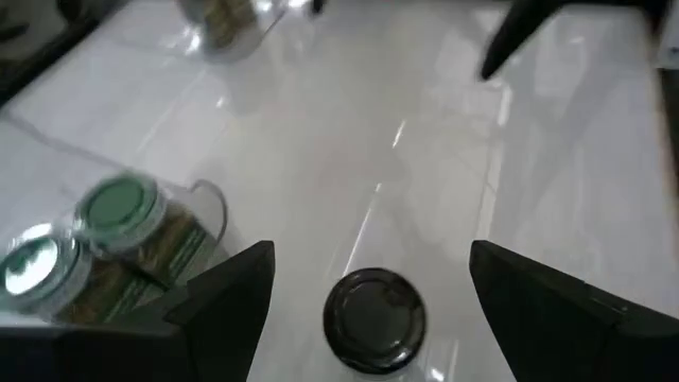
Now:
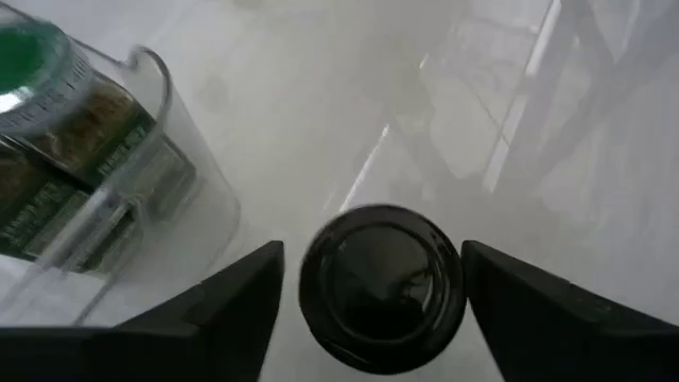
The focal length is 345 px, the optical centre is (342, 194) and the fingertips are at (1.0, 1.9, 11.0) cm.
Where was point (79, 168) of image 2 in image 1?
[154, 267]
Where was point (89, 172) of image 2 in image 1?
[162, 268]
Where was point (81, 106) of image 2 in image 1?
[160, 224]
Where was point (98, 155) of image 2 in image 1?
[166, 255]
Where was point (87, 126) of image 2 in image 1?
[162, 237]
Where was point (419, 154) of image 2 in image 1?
[400, 221]
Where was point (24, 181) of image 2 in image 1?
[117, 282]
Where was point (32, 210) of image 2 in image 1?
[120, 303]
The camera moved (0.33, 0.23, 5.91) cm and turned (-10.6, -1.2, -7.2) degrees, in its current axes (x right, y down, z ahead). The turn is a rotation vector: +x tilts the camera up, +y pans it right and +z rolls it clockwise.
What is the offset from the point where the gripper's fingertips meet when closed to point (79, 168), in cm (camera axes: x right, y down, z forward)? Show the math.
Match in image 1: (154, 267)
Lens distortion: small
Without the rotation = (154, 267) rotated by (10.6, 1.2, 7.2) degrees = (163, 179)
Disparity in x = 163 - 79 = 84 px
Pixels from centre = 163 - 342 = -179 px
Depth = (focal length * move right - pixels from centre * move ahead) / disparity = (345 * 0.33 - (-179) * 5.91) / 84 = (113.85 - (-1057.89)) / 84 = 1171.74 / 84 = 13.9 cm
Right of the camera ≈ -10.8 cm
Down from the camera ≈ -1.1 cm
Offset = (right, down, depth) - fingertips = (-10.8, -1.1, 13.9) - (1.0, 1.9, 11.0) = (-11.8, -3.0, 2.9) cm
Is that point where the fingertips would close? no
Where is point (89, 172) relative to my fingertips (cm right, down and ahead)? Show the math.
Match in image 1: (162, 268)
Lens distortion: small
Without the rotation = (162, 268) rotated by (10.6, 1.2, 7.2) degrees = (170, 181)
Disparity in x = 170 - 89 = 81 px
Pixels from centre = 170 - 342 = -172 px
Depth = (focal length * move right - pixels from centre * move ahead) / disparity = (345 * 0.33 - (-172) * 5.91) / 81 = (113.85 - (-1016.52)) / 81 = 1130.37 / 81 = 14.0 cm
Right of the camera = (x - centre x) * depth / focal length = (89 - 342) * 14.0 / 345 = -10.3 cm
Down from the camera = (y - centre y) * depth / focal length = (172 - 194) * 14.0 / 345 = -0.9 cm
Offset = (right, down, depth) - fingertips = (-10.3, -0.9, 14.0) - (1.0, 1.9, 11.0) = (-11.3, -2.8, 3.0) cm
Is that point where the fingertips would close? no
